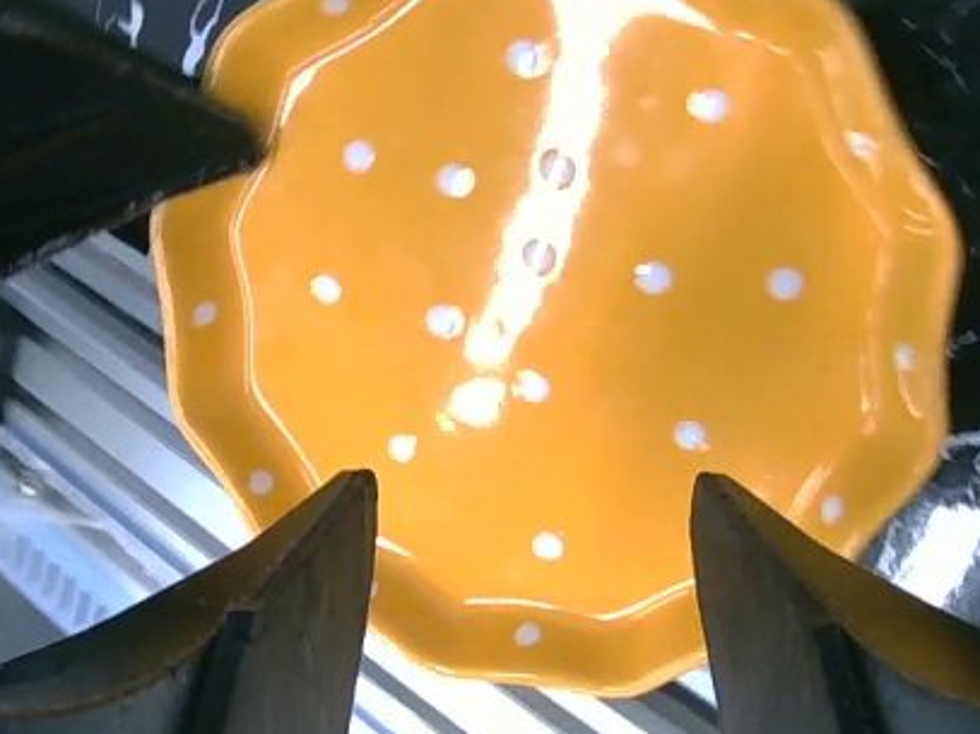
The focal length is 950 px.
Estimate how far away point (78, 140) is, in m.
0.20
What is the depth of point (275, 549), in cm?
10.9
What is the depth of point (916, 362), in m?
0.21
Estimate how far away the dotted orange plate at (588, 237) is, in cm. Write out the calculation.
Real span ~ 18.6 cm
Edge pixels: (238, 502), (867, 53)
Span in the image = sqrt((867 - 238)**2 + (502 - 53)**2) = 773 px
Distance from the camera = focal length * real span / span in the image = 950 * 18.6 / 773 = 22.9 cm
